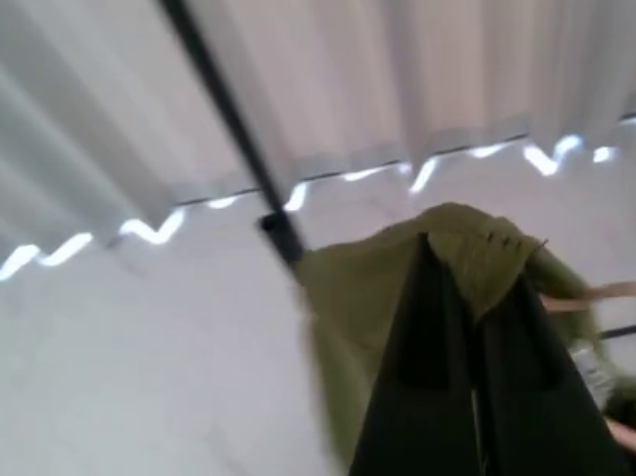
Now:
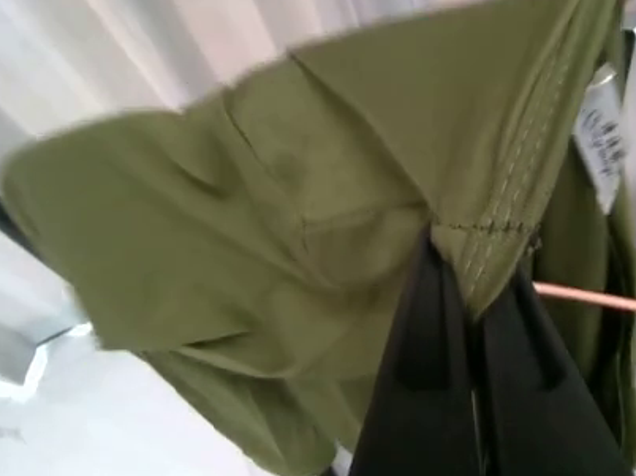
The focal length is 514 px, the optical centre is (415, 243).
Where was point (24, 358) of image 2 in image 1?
[164, 211]
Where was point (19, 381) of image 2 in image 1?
[155, 229]
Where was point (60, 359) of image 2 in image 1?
[193, 224]
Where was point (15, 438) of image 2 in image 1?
[138, 274]
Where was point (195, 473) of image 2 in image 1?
[275, 368]
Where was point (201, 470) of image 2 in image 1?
[281, 368]
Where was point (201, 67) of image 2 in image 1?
out of view
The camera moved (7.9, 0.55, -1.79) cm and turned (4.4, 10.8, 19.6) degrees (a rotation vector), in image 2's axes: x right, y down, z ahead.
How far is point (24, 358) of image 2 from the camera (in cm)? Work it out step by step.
In image 1: (164, 211)
Lens distortion: too large to triangulate
Depth ≈ 138.6 cm
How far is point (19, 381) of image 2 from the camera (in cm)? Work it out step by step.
In image 1: (155, 229)
Lens distortion: too large to triangulate
Depth ≈ 136.8 cm
